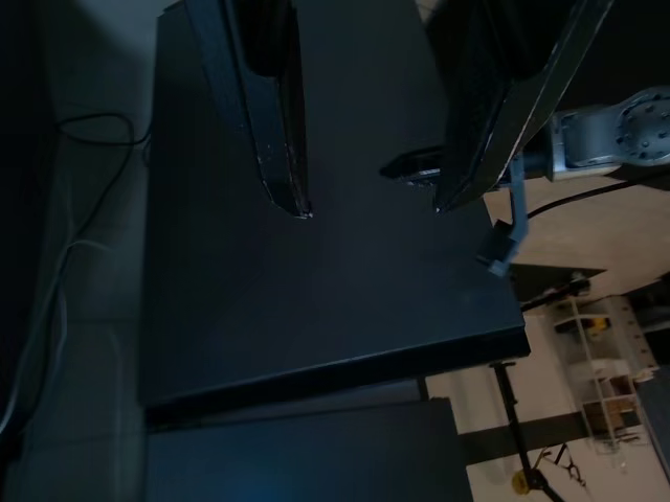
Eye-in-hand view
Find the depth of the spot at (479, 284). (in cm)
Around 48.3 cm.
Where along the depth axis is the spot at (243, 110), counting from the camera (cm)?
Around 7.0 cm.
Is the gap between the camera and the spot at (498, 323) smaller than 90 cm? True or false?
True.
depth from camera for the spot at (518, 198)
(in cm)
Around 37.2 cm.
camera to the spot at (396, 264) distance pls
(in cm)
Around 51.7 cm.
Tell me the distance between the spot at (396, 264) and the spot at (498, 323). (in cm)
Around 13.6 cm.
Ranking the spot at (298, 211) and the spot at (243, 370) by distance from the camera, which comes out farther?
The spot at (243, 370).
